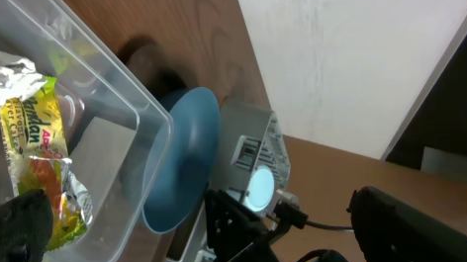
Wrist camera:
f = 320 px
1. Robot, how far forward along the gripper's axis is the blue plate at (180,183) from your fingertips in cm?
31.7 cm
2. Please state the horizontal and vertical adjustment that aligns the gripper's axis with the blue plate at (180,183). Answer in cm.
left: 2.9 cm, down: 27.9 cm
